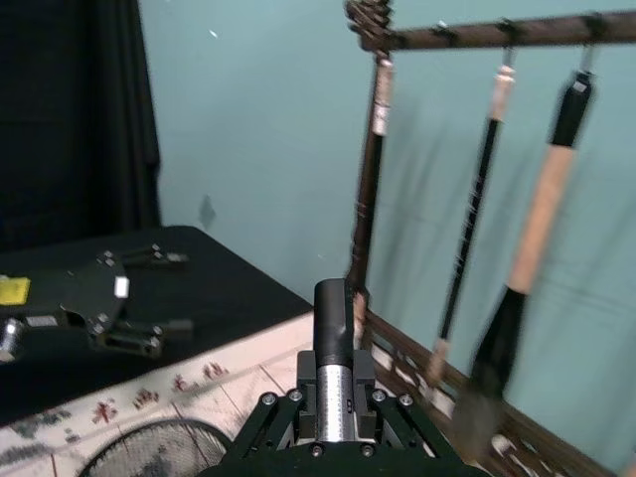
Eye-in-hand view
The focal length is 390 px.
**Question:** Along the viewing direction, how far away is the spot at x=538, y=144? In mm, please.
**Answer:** 321 mm

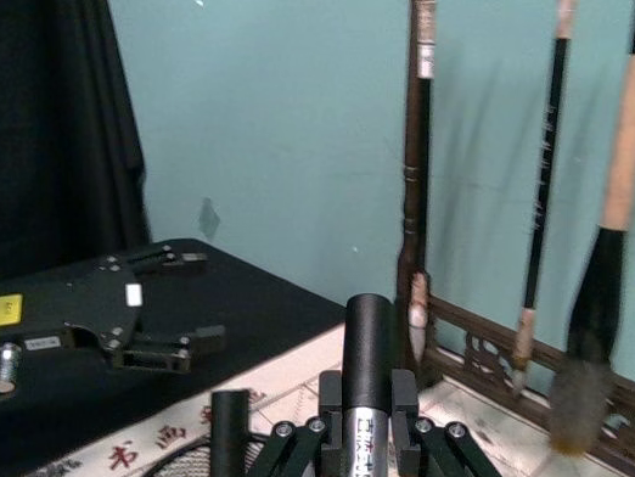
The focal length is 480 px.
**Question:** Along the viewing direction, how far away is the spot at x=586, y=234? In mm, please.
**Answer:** 363 mm

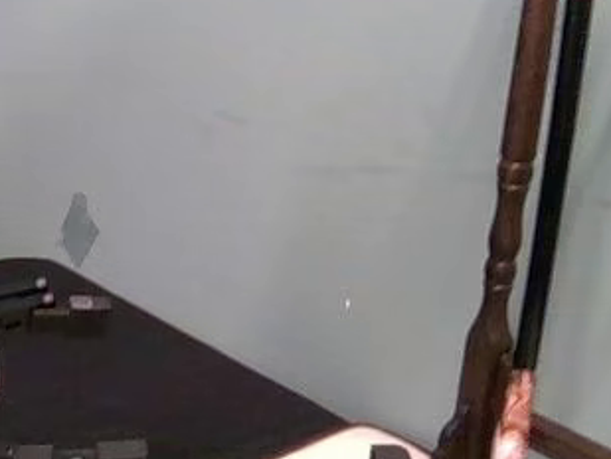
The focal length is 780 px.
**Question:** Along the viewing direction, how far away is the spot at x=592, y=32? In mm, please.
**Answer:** 391 mm

